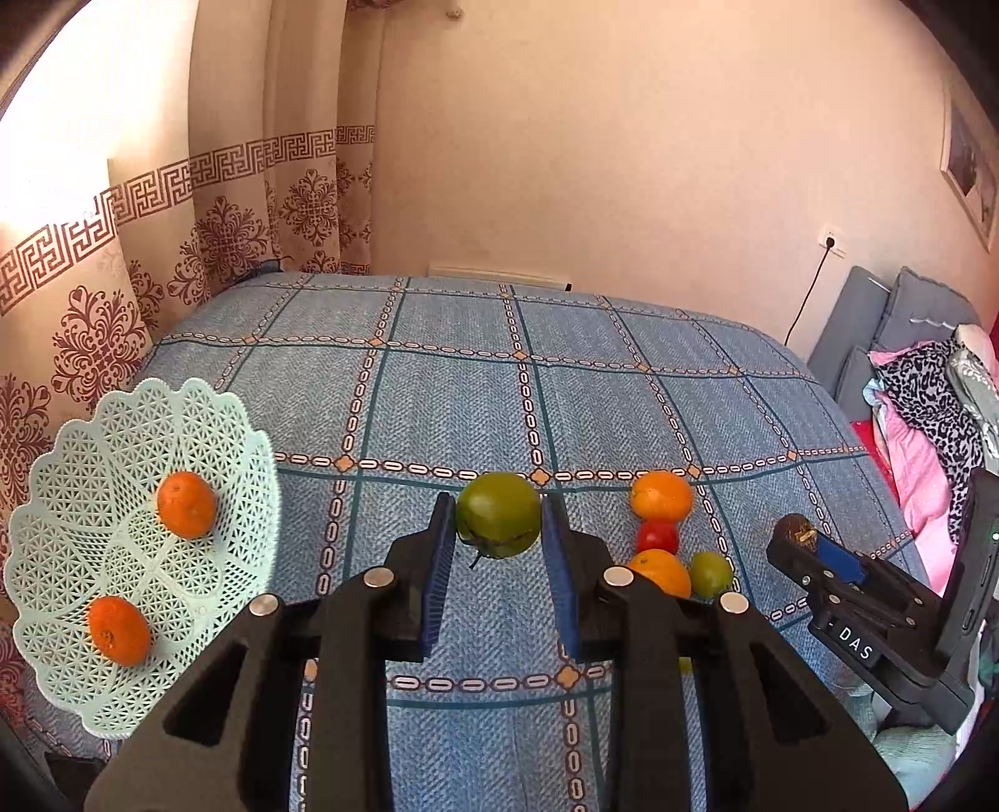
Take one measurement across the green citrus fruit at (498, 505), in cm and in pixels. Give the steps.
Actual size: about 2.9 cm
Edges: (498, 472), (498, 558)
Apparent size = 558 - 472 = 86 px
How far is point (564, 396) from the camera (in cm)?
30.7
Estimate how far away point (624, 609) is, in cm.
6.5
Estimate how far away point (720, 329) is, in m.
0.456
